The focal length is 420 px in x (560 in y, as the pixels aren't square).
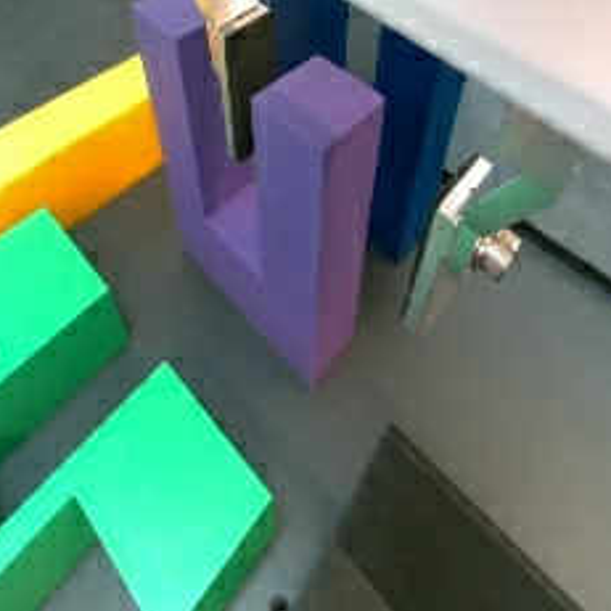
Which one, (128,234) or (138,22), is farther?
(128,234)

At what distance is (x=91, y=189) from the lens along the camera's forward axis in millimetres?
238

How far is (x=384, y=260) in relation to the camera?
23.3cm

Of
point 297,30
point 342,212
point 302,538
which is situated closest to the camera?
point 342,212

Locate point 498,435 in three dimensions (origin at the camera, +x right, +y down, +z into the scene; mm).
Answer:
(86, 43, 185)

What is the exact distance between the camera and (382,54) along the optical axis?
0.584ft

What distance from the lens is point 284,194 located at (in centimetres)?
13.7

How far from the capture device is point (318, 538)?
162mm

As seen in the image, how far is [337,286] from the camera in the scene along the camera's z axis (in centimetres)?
16.3

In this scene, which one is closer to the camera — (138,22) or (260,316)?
(138,22)

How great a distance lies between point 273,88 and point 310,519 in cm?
12.1

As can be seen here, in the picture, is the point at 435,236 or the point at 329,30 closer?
the point at 435,236

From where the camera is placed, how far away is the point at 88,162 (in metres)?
0.229

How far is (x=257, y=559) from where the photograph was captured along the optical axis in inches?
6.13

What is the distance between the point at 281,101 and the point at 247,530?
4.03 inches

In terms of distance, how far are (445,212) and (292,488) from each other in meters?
0.107

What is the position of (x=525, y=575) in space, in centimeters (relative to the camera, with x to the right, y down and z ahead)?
(6.5, 6.0, 12.4)

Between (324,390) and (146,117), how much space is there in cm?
16.4

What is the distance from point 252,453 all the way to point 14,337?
0.104m

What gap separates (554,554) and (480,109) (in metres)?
0.185

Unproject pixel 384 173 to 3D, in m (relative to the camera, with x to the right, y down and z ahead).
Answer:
(0.040, -0.050, 0.208)

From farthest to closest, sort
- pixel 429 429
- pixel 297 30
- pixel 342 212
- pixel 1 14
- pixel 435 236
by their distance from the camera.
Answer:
pixel 1 14 > pixel 297 30 > pixel 429 429 > pixel 342 212 > pixel 435 236

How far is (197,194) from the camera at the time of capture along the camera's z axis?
188mm
